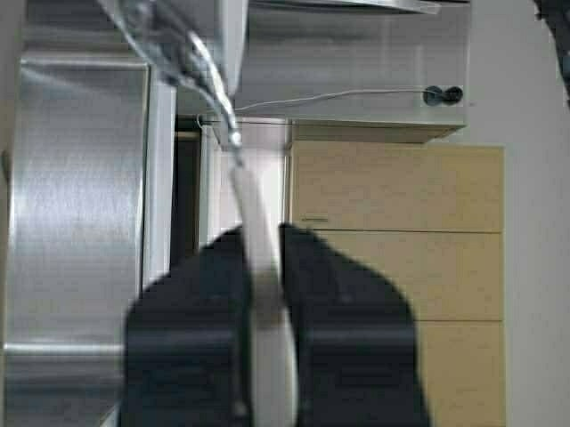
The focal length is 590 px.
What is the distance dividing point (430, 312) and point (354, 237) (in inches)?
13.06

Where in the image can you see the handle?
(260,266)

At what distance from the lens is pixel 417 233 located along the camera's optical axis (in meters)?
1.821

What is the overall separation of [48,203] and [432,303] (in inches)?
56.50

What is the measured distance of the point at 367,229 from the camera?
1813 millimetres

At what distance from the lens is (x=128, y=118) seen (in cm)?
59.9

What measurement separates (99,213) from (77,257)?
0.050 m

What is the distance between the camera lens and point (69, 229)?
60.0cm

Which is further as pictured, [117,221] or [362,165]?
[362,165]

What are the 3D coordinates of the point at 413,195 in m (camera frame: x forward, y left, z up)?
(1.814, -0.392, 0.111)

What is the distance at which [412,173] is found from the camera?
1815mm

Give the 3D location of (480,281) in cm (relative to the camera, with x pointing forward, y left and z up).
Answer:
(184.2, -60.7, -15.8)

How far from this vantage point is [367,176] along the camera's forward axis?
1.810 metres

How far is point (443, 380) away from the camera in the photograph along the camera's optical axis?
72.58 inches

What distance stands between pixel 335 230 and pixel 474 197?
0.444 meters

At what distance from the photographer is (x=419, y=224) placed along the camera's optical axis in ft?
5.968

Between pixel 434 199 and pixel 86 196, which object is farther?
pixel 434 199
